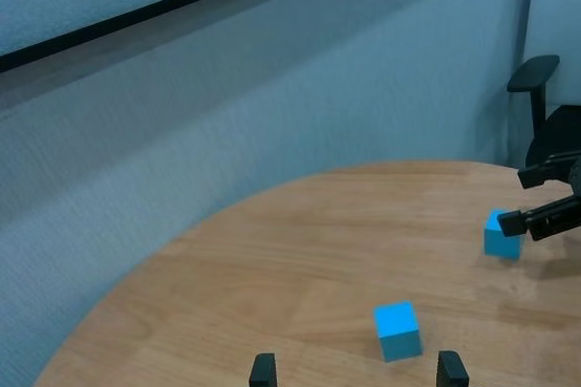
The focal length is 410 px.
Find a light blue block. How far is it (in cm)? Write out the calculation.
Location: (396, 325)
Edge pixels: (392, 304), (403, 358)
Size in the image = √((403 − 392)² + (358 − 304)²) = 55 px
True size ≈ 4.1 cm
Distance = focal length × true size ÷ size in the image = 410 × 4.1 ÷ 55 = 30.6 cm
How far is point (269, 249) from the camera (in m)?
0.472
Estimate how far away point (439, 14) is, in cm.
87.4
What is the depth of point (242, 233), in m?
0.512
